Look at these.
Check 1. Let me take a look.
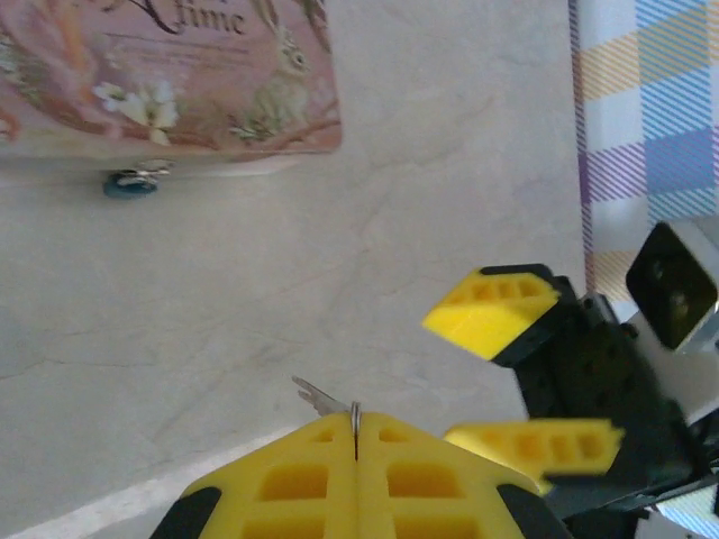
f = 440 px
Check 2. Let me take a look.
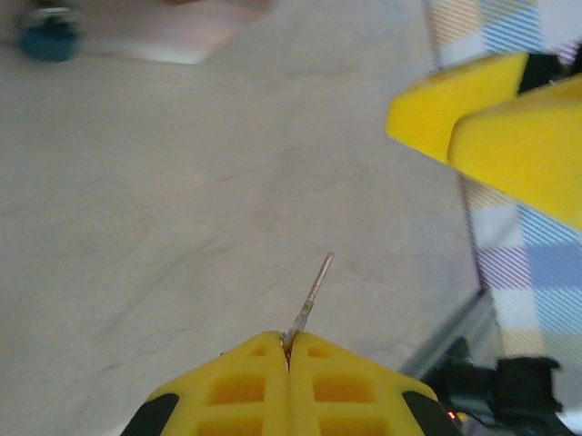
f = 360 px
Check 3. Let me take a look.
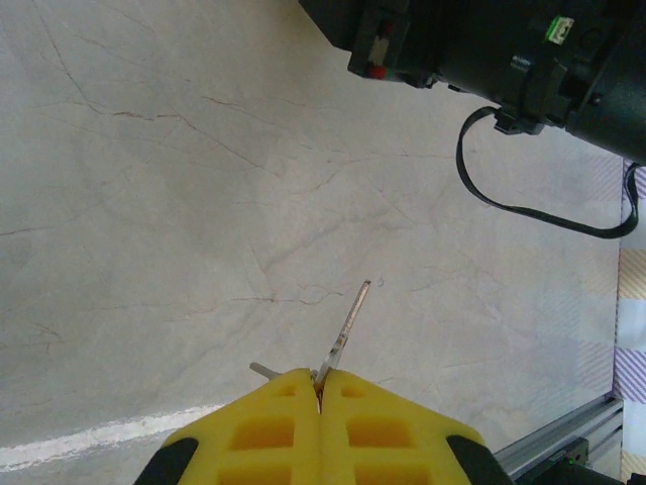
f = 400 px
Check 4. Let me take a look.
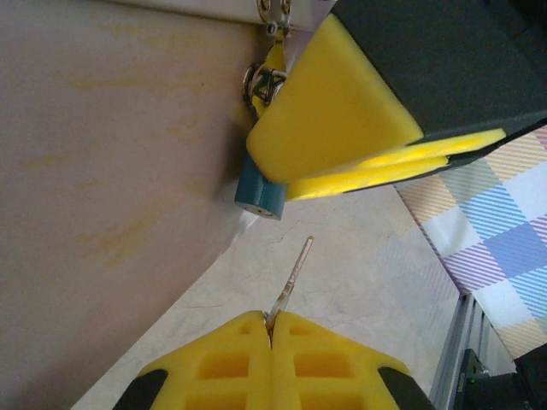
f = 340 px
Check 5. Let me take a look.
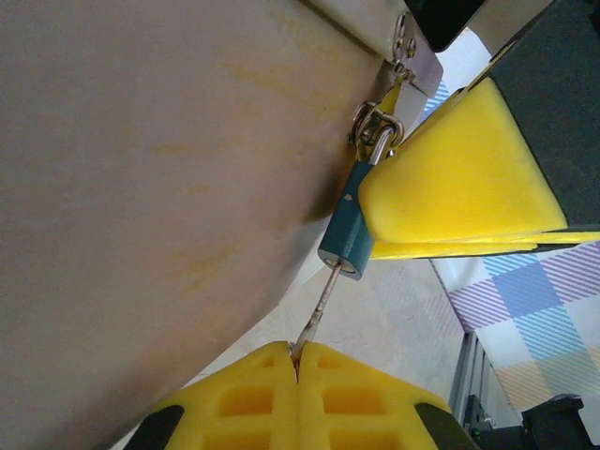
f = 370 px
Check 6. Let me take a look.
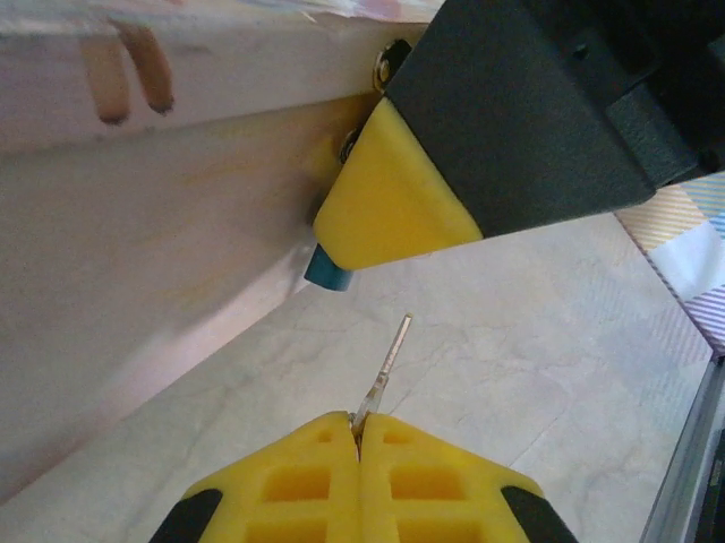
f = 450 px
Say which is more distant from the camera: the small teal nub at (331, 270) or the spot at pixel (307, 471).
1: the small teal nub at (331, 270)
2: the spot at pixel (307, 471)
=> 1
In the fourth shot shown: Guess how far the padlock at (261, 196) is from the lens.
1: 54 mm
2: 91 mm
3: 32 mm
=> 2
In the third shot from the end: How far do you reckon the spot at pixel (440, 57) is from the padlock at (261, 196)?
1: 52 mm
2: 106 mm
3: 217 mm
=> 1
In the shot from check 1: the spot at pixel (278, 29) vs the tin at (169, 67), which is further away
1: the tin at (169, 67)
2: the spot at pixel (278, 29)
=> 2
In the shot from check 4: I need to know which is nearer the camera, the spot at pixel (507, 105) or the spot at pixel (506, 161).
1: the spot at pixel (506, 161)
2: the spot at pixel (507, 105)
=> 2
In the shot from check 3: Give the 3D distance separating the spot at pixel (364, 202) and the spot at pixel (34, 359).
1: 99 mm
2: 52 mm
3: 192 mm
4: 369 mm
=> 3
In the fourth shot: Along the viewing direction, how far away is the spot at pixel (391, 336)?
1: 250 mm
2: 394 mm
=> 2
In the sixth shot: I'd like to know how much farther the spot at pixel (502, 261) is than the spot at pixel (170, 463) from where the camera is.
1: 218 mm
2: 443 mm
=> 1
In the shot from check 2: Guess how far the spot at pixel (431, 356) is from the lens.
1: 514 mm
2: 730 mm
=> 1
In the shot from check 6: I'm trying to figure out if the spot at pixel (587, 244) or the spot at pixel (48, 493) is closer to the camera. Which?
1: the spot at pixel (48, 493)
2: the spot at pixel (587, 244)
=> 1
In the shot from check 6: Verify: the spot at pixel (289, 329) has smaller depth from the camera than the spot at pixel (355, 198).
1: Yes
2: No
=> 2
